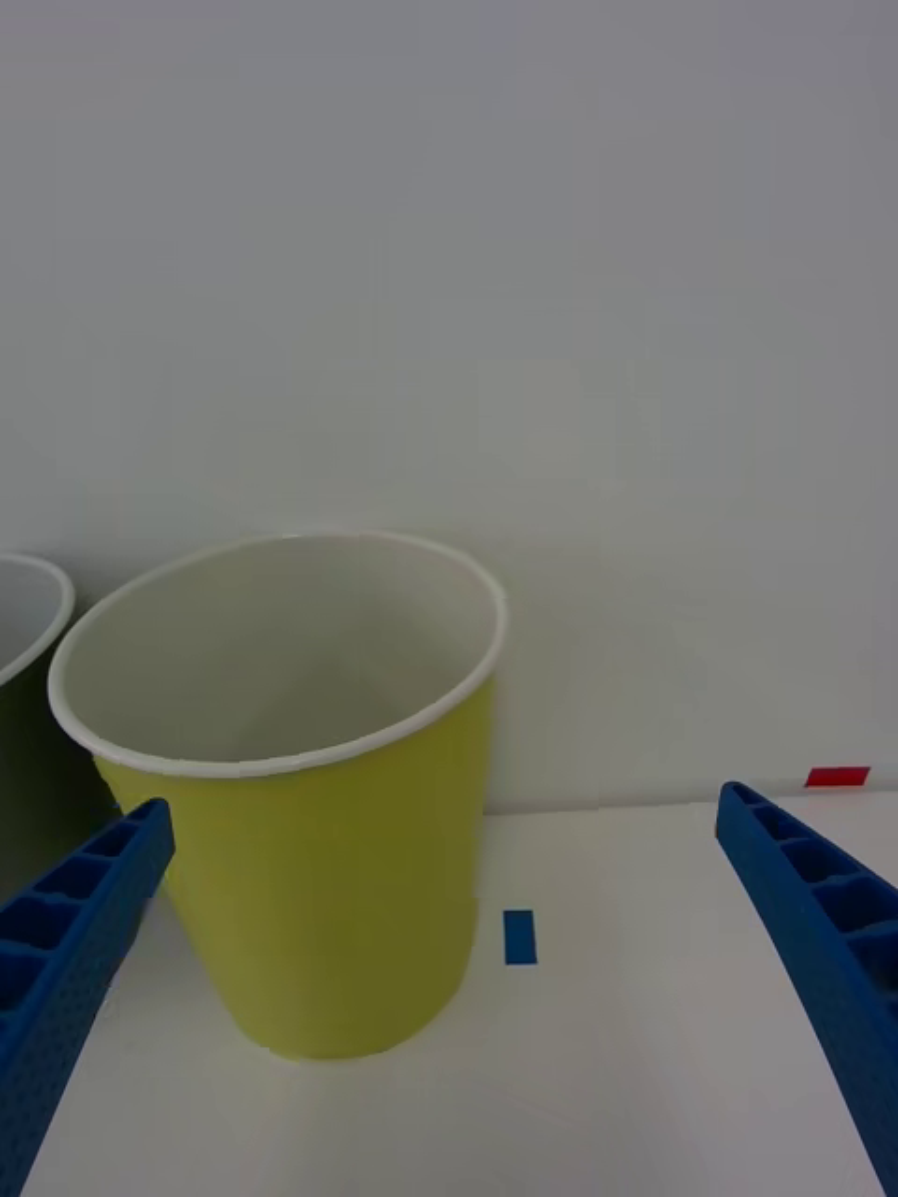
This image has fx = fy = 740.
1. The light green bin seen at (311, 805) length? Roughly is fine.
271 millimetres
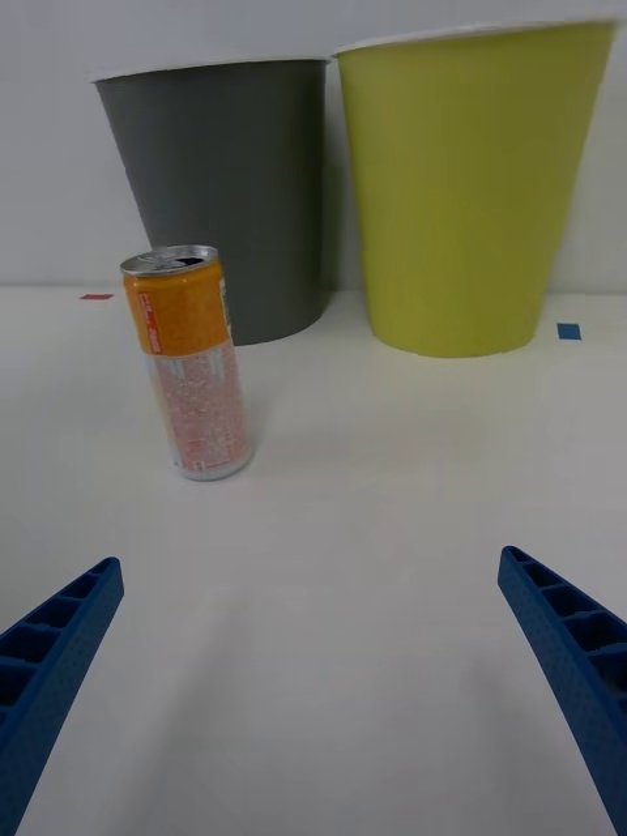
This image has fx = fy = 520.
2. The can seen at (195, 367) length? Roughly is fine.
137 millimetres
